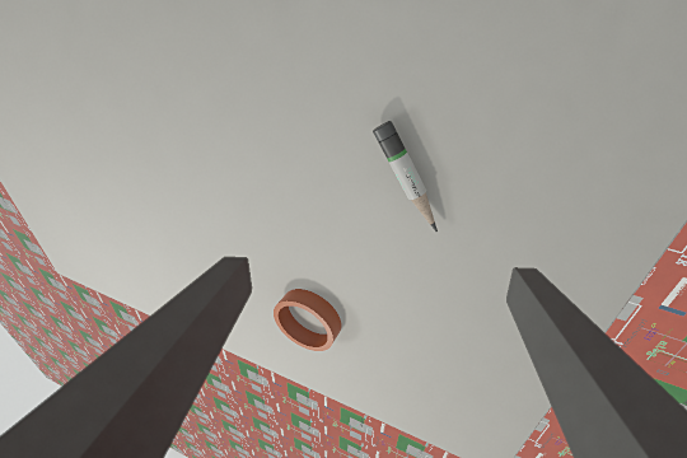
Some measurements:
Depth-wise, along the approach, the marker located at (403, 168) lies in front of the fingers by 21.5 cm.
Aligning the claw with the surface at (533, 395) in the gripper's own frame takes 17.1 cm to the right and 29.9 cm down.
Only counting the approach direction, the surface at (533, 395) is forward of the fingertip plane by 21.7 cm.
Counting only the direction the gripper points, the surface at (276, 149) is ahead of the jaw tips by 28.2 cm.
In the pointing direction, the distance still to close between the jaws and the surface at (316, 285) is 30.4 cm.
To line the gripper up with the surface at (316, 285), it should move 9.0 cm to the left and 20.8 cm down.
